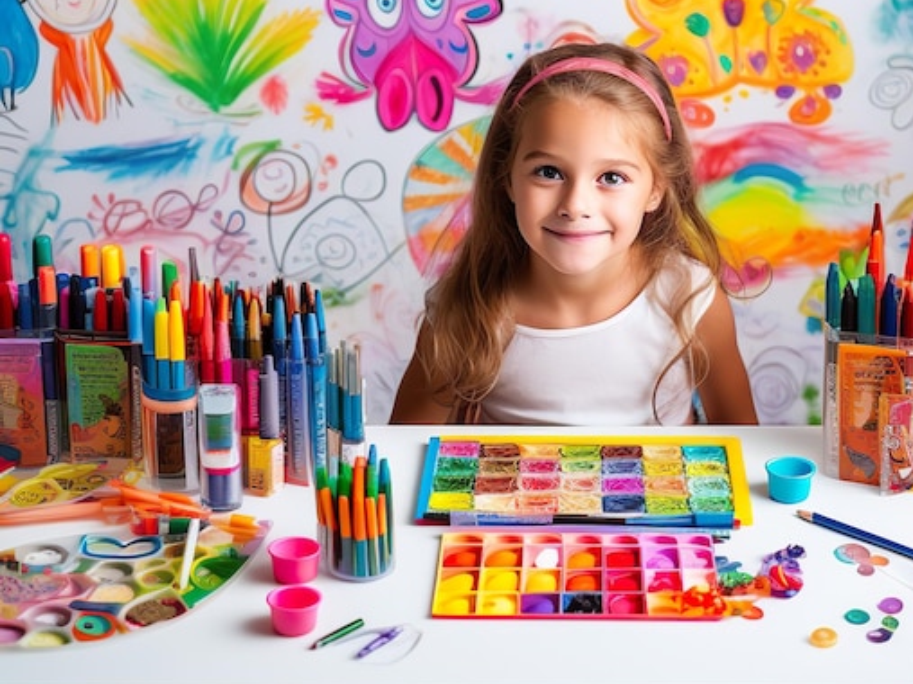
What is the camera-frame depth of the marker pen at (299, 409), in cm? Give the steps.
Edges: (298, 313), (297, 485)
Actual span across the view ≈ 16.8 cm
Span in pixels = √((298 - 297)² + (485 - 313)²) = 172 px
Focal length ≈ 1390 px
Distance = focal length · actual span / span in pixels = 1390 · 16.8 / 172 = 135.8 cm
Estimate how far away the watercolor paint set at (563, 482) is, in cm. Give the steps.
Edges: (419, 475), (748, 484)
Actual span across the view ≈ 32.0 cm
Span in pixels = √((748 - 419)² + (484 - 475)²) = 329 px
Distance = focal length · actual span / span in pixels = 1390 · 32.0 / 329 = 135.2 cm
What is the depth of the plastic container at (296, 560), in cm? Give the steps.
Edges: (267, 554), (320, 554)
Actual span across the view ≈ 4.5 cm
Span in pixels = 320 - 267 = 53 px
Distance = focal length · actual span / span in pixels = 1390 · 4.5 / 53 = 118.0 cm
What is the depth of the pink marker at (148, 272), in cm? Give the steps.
Edges: (148, 245), (148, 298)
Actual span across the view ≈ 5.4 cm
Span in pixels = 298 - 245 = 53 px
Distance = focal length · actual span / span in pixels = 1390 · 5.4 / 53 = 141.6 cm
